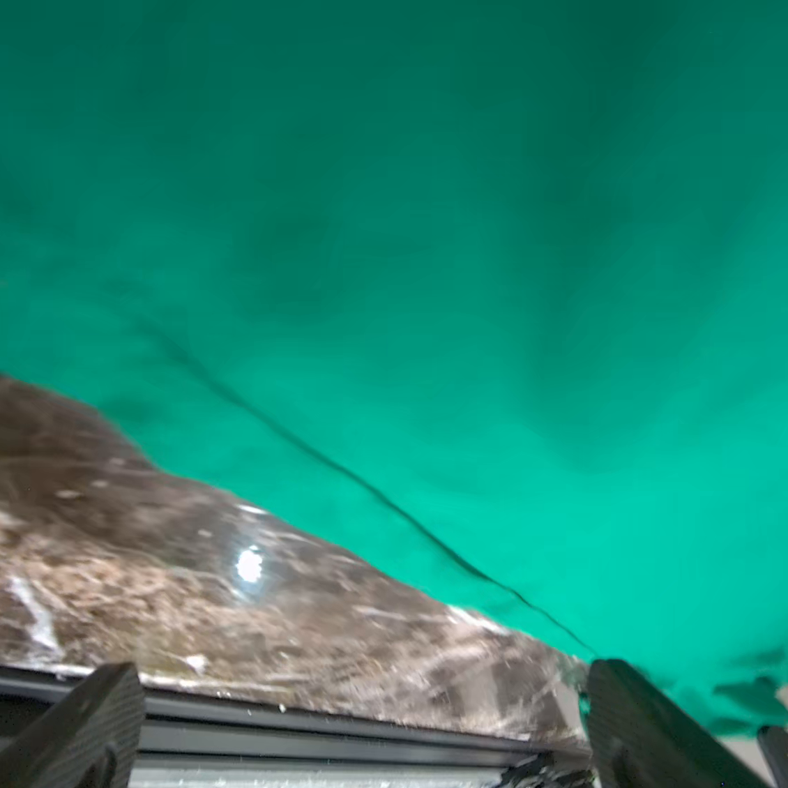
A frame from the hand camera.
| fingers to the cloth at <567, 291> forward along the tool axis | 23 mm |
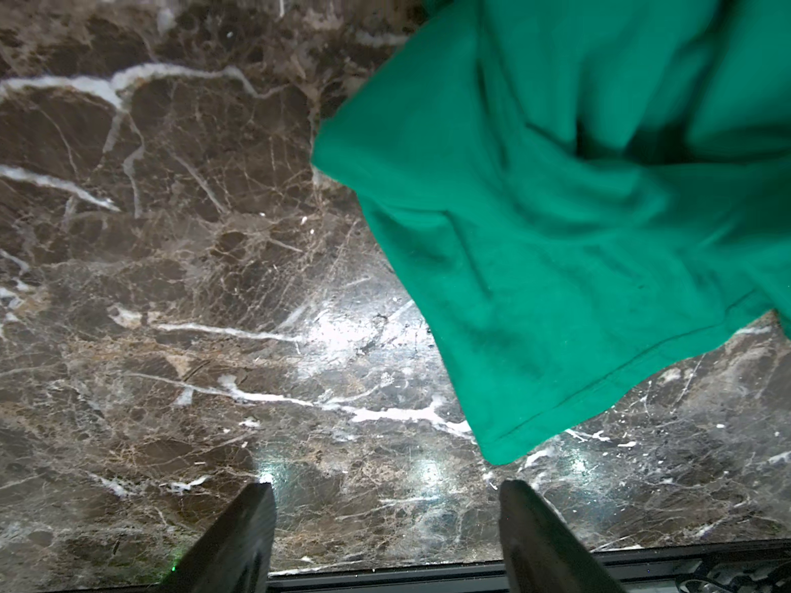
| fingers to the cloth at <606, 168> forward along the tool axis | 102 mm |
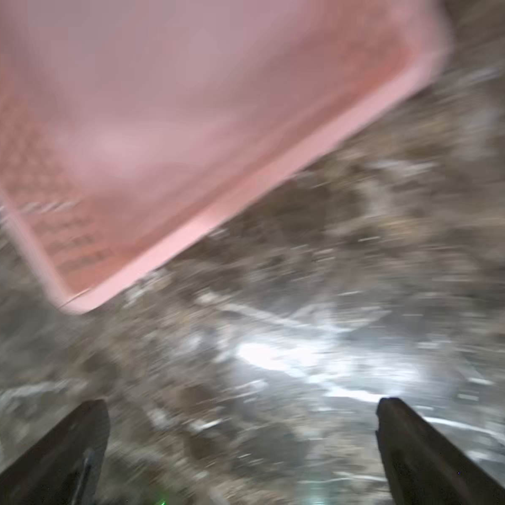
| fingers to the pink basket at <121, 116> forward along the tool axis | 198 mm |
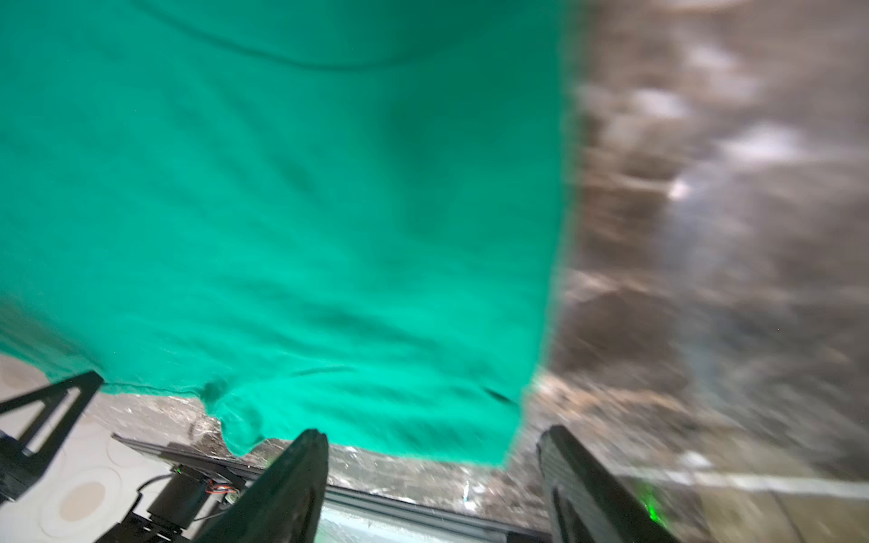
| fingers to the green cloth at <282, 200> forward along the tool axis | 25 mm |
